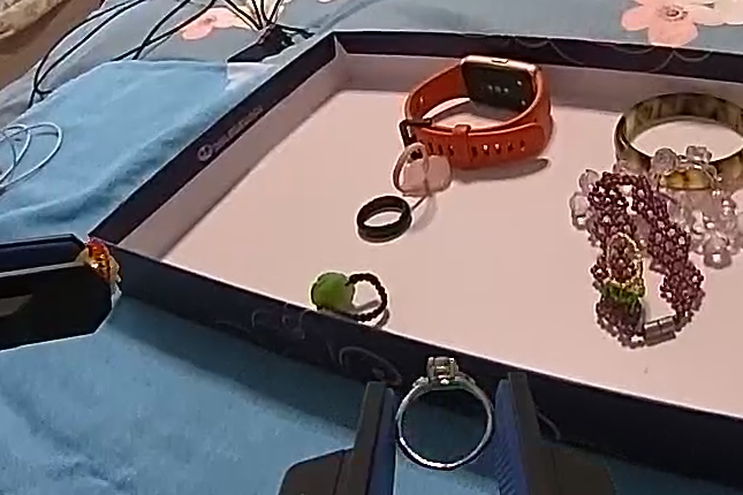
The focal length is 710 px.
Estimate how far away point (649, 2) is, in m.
0.521
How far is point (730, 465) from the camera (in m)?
0.160
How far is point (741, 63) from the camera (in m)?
0.281
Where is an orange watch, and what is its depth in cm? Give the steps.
Pixel: (497, 84)
Edges: (404, 112), (551, 112)
Size in pixels = 551 - 404 = 147 px
Actual size ≈ 6.8 cm
Depth = focal length · actual size / size in pixels = 710 · 6.8 / 147 = 32.8 cm
